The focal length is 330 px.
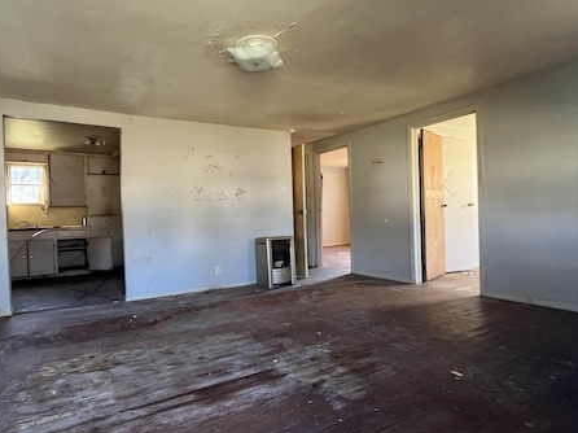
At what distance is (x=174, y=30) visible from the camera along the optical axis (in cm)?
228

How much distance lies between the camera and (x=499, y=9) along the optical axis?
2.49 meters

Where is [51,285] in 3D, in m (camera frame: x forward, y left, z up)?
(4.99, 4.00, -1.16)

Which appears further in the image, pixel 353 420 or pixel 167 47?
pixel 167 47

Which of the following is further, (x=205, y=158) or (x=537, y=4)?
(x=205, y=158)

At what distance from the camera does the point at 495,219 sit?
4287 millimetres

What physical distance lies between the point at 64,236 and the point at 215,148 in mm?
3465

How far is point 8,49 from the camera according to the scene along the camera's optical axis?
7.51 ft

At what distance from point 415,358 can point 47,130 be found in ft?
17.7

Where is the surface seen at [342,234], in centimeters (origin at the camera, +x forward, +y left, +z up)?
(1129, -162, -57)

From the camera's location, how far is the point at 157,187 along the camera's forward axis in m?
4.31

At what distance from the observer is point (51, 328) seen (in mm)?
2951

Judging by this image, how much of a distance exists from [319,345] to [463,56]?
2801 millimetres

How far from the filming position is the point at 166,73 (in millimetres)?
2960

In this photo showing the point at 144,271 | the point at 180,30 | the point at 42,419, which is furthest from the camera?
the point at 144,271

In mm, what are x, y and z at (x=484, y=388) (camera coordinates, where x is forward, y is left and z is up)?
(2155, -1113, -1012)

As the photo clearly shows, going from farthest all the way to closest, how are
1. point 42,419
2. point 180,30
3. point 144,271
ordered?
point 144,271
point 180,30
point 42,419

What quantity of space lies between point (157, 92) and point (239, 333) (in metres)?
2.63

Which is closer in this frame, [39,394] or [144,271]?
[39,394]

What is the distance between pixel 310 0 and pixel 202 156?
9.80 ft

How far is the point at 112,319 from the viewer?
3276 mm

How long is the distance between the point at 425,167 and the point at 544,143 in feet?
4.90

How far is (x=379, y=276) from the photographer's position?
18.5 ft
